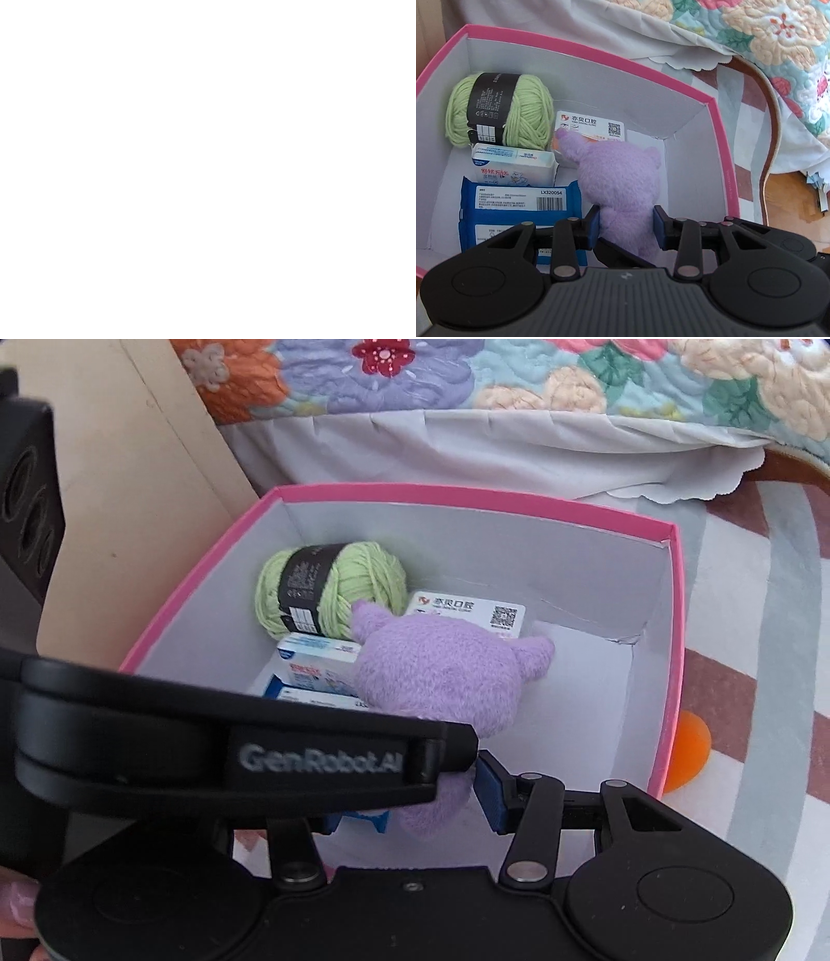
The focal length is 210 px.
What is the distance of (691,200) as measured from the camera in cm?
23.0

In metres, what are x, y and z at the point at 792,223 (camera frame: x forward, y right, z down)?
(0.423, 0.461, 0.154)

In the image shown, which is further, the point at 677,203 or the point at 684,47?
the point at 684,47

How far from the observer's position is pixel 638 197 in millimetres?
145

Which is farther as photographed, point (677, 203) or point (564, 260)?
point (677, 203)

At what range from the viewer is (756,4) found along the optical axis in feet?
0.571

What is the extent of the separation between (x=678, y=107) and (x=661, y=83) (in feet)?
0.147

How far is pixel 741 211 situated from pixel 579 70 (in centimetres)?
34.0

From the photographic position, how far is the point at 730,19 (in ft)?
0.715

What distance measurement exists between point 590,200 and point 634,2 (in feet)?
0.865

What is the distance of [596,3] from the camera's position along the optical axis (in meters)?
0.210

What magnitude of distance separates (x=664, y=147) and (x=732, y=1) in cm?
24.4

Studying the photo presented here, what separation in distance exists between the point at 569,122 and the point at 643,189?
0.394ft

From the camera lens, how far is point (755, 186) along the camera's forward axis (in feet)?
1.235

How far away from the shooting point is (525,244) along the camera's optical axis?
75 millimetres

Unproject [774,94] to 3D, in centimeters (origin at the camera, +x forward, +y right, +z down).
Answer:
(28.7, 27.1, -12.9)

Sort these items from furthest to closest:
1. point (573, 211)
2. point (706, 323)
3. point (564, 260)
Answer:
point (573, 211), point (564, 260), point (706, 323)

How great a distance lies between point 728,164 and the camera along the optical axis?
188 mm

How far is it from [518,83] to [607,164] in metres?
0.116

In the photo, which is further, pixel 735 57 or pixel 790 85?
pixel 735 57

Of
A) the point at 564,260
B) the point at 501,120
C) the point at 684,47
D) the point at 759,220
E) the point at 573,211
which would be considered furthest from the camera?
the point at 759,220

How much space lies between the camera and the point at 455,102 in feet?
0.452

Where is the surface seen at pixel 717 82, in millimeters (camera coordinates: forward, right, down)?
(375, 192, -173)
